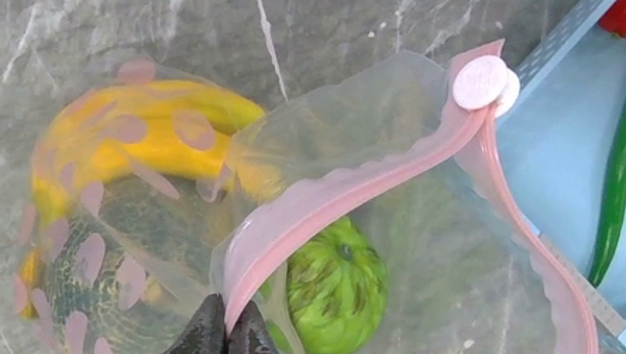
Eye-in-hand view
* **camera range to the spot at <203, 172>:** 31.6 cm
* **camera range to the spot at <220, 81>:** 41.0 cm
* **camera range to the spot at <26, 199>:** 38.0 cm
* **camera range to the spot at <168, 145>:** 31.9 cm
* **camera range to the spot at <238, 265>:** 12.5 cm
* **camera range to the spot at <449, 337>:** 43.4 cm
